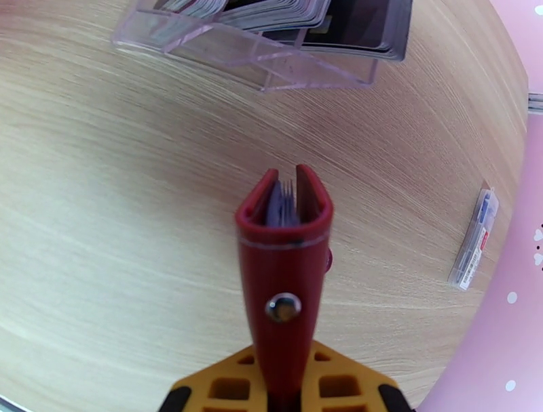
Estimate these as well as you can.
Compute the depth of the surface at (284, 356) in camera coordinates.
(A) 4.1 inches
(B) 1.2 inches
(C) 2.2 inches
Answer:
(C) 2.2 inches
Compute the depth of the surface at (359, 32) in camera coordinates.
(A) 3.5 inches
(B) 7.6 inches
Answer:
(A) 3.5 inches
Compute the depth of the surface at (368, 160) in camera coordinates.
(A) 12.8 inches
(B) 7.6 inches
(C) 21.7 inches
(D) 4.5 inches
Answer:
(B) 7.6 inches
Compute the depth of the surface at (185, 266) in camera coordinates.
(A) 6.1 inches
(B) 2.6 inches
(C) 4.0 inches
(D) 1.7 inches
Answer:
(A) 6.1 inches
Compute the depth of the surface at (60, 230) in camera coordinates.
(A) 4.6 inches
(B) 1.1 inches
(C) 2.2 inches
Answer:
(A) 4.6 inches
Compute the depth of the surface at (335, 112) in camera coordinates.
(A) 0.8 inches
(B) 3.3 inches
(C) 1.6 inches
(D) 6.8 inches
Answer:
(D) 6.8 inches
